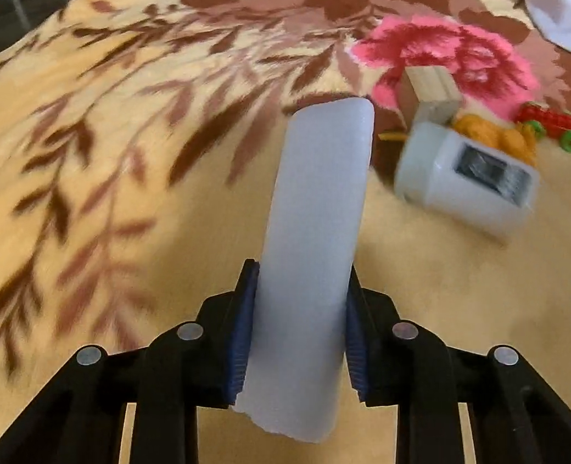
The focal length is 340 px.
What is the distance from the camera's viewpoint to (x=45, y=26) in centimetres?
33.8

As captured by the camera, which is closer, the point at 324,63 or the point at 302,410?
the point at 302,410

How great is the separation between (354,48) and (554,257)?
0.781 feet

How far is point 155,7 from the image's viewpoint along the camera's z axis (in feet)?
1.083

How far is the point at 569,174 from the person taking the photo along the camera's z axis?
18.8 centimetres

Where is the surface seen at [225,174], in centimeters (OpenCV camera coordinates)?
(-3.9, -3.6, 21.3)

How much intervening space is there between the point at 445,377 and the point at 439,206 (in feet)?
0.408

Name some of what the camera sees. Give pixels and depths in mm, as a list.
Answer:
- white foam strip (314,248): 106 mm

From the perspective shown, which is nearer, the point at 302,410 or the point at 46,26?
the point at 302,410

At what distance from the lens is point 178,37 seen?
11.53 inches

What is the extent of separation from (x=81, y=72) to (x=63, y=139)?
0.109 m

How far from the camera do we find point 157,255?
0.616 ft

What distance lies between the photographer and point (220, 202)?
204 millimetres

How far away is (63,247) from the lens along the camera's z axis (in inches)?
7.36

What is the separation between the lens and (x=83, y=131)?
23.0 cm

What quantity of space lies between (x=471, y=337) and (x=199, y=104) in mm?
236

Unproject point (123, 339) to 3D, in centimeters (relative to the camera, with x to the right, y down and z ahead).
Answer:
(-8.4, 5.8, 15.7)

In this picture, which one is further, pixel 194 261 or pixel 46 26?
pixel 46 26
